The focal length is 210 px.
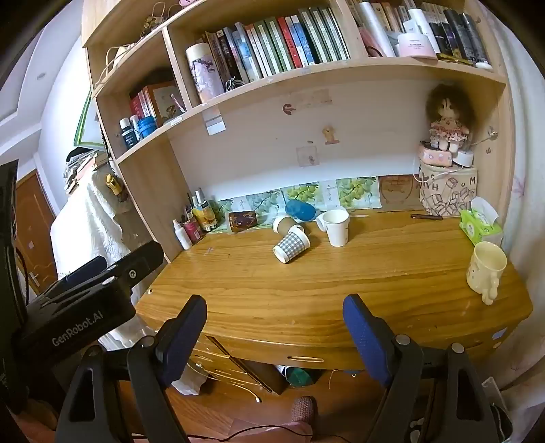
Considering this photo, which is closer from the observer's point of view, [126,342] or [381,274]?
[381,274]

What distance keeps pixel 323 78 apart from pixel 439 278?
653 millimetres

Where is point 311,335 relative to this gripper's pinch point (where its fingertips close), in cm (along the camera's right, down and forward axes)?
(6.8, 14.7, 24.7)

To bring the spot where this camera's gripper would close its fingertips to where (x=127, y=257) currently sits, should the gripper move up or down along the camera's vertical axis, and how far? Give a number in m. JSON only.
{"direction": "up", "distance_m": 0.026}

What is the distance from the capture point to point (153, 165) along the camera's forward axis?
2.289 ft

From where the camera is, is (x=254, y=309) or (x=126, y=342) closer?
(x=254, y=309)

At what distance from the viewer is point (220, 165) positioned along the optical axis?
797 mm

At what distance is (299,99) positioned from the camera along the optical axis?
0.573m

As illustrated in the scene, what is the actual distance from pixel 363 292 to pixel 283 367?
0.546 m

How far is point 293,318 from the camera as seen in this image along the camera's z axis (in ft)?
1.390

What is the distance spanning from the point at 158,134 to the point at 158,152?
32.8 cm

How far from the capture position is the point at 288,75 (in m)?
0.309

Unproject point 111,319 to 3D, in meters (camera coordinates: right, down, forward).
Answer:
(-0.074, 0.035, 0.068)

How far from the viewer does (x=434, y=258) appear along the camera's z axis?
41.7cm

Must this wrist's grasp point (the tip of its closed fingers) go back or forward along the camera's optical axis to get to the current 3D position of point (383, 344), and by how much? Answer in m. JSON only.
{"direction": "back", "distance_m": 0.059}

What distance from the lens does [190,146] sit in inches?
30.34

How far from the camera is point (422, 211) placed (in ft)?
1.898

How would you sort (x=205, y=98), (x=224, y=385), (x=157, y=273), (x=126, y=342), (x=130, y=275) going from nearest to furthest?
(x=130, y=275) → (x=205, y=98) → (x=126, y=342) → (x=157, y=273) → (x=224, y=385)

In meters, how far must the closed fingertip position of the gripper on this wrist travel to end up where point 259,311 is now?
0.361

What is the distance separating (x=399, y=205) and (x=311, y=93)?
19.05 inches

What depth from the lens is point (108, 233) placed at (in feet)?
1.908

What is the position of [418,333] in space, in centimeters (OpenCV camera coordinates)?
(26.2, 17.1, 29.4)

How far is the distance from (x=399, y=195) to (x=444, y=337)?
1.810 ft

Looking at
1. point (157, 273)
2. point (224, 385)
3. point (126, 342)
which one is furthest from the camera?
point (224, 385)

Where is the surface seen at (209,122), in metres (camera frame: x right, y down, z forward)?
(-0.253, -0.454, 0.688)

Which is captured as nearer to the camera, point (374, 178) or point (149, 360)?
point (149, 360)

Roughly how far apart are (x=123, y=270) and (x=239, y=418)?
1.149 meters
